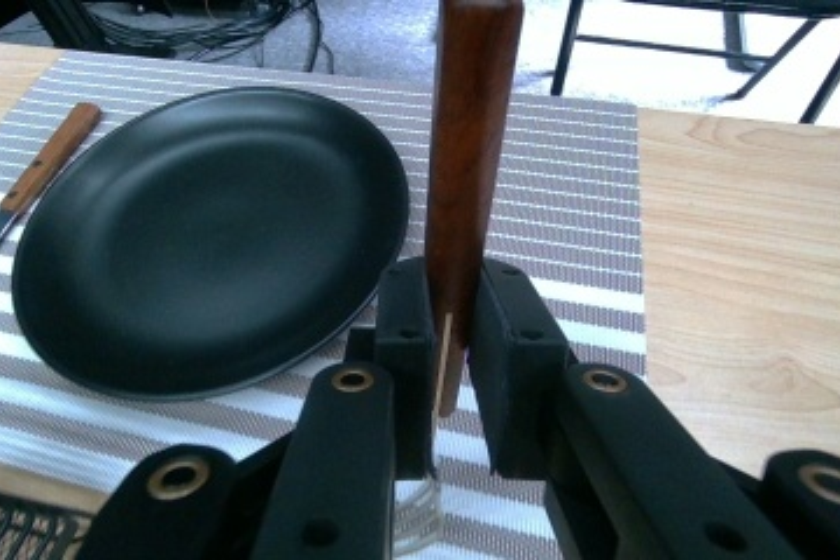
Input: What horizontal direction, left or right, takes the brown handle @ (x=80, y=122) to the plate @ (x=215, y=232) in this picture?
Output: right
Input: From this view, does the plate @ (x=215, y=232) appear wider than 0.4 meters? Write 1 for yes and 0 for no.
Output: 0
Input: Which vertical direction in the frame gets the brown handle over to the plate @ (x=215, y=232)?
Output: down
